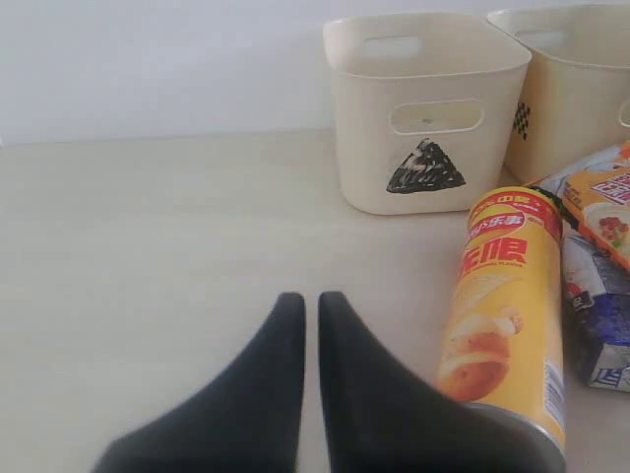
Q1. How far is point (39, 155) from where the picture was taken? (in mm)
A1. Depth: 648 mm.

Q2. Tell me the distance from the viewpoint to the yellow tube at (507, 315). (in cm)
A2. Somewhere near 26.6 cm.

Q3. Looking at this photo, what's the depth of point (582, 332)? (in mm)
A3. 300 mm from the camera.

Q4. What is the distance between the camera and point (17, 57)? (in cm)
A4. Its depth is about 62.0 cm.

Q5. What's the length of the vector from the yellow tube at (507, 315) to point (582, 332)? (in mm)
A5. 70 mm

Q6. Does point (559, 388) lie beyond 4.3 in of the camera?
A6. Yes

